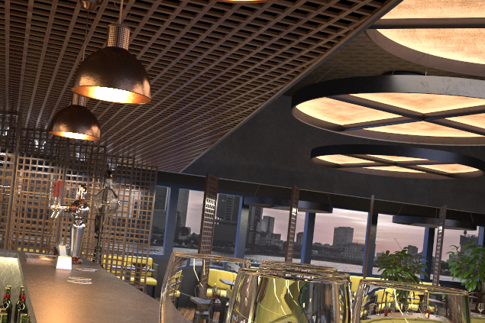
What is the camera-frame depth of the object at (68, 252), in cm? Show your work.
Edges: (54, 251), (80, 255)
Physical size across the line of sight ~ 14.9 cm
Size in pixels = sqrt((80 - 54)**2 + (255 - 251)**2) = 26 px
Focal length ~ 680 px
Depth = focal length * physical size / size in pixels = 680 * 14.9 / 26 = 389.7 cm
